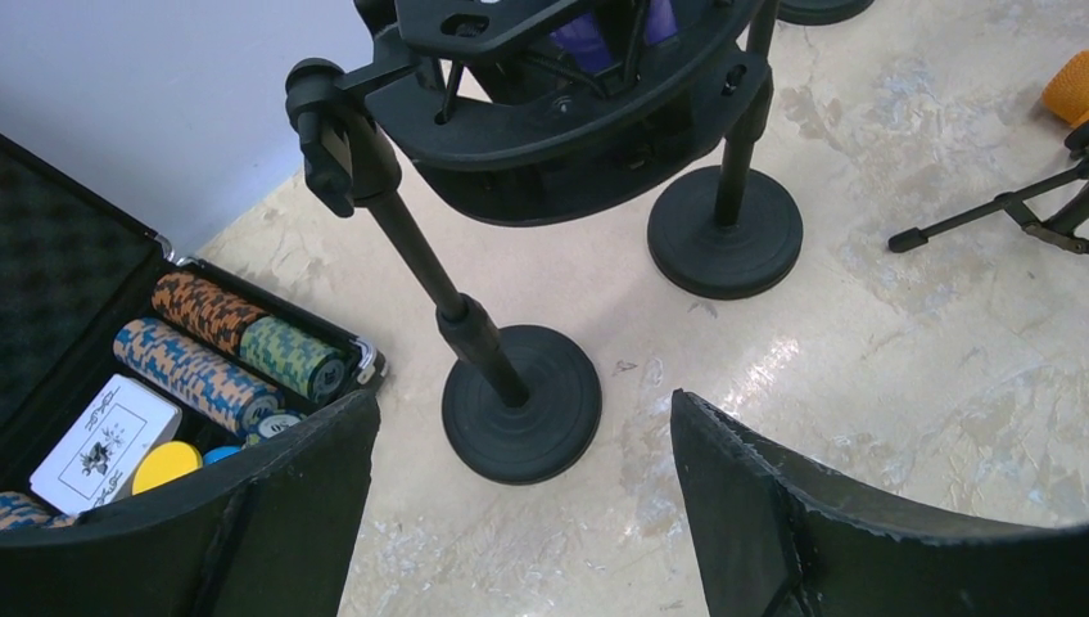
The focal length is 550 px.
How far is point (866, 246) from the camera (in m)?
0.389
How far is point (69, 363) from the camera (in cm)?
41.2
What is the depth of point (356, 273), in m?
0.454
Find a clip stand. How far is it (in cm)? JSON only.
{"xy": [723, 228], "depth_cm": 39.4}
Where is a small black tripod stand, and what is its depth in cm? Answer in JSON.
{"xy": [1053, 230], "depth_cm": 34.6}
